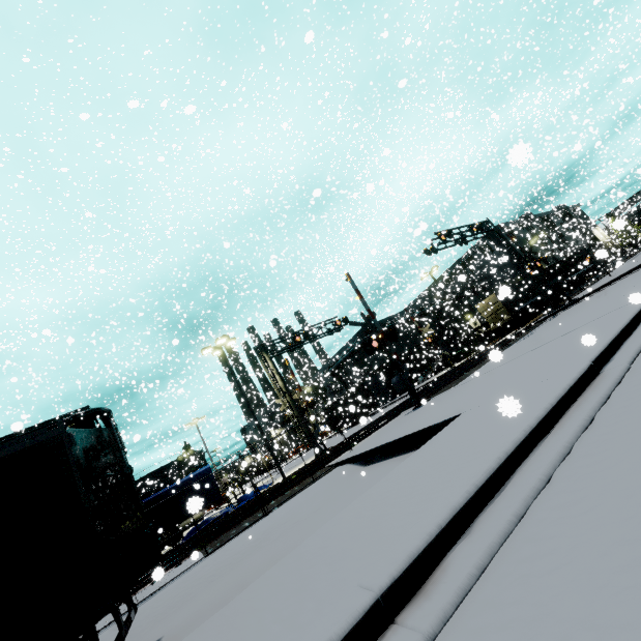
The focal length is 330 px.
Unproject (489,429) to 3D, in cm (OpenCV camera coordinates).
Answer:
(256, 165, 503)

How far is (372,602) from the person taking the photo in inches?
98.3

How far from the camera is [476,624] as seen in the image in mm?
2095

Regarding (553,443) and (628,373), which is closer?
(553,443)

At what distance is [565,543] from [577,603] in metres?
0.56

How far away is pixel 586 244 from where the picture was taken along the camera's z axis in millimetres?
71455

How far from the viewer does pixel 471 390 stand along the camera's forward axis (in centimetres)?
1013

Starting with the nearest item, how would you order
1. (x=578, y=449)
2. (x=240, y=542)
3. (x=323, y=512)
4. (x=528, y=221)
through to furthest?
(x=578, y=449), (x=323, y=512), (x=240, y=542), (x=528, y=221)

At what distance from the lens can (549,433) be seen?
4.11m

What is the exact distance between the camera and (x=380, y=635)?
2408 millimetres

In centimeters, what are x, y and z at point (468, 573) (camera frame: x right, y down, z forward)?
(111, 190, 249)

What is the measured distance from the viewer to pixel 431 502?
11.8 ft

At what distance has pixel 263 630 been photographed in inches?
120

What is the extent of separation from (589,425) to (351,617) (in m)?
3.40

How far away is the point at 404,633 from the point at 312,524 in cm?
646

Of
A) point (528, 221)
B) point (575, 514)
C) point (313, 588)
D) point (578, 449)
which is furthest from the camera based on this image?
point (528, 221)

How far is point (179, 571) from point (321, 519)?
17.8 feet

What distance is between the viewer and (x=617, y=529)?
2182 millimetres

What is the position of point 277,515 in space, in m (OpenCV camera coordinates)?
(-1.35, 6.10, 10.34)

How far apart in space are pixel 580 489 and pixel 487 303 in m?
35.3

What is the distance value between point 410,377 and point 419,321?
34.8 ft

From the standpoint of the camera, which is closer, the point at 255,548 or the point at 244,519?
the point at 255,548

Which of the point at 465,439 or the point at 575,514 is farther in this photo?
the point at 465,439
